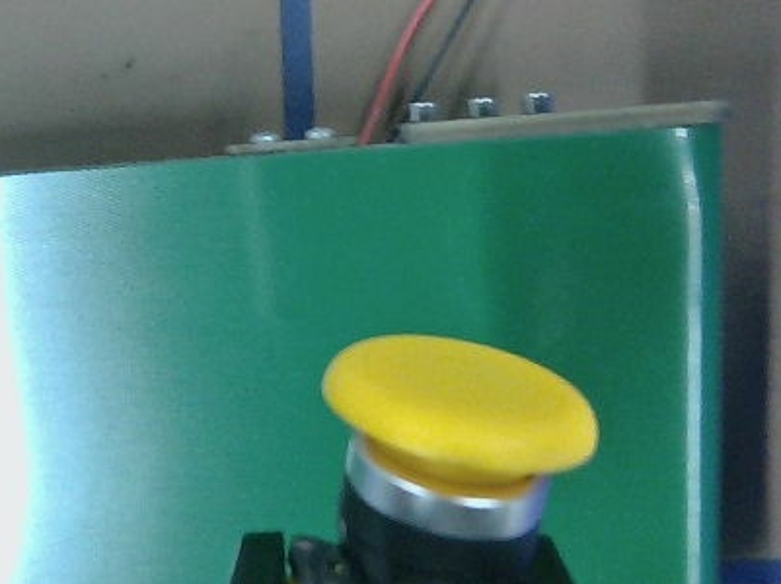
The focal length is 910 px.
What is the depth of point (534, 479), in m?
0.139
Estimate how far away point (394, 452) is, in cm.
13.7
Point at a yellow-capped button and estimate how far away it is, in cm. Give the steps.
Location: (454, 415)
Endpoints: (323, 390), (595, 444)
Span in pixels = √((595 - 323)² + (444 - 390)²) = 277 px
Real span ≈ 4.3 cm
Depth = focal length × real span / span in pixels = 910 × 4.3 / 277 = 14.1 cm
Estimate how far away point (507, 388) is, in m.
0.146
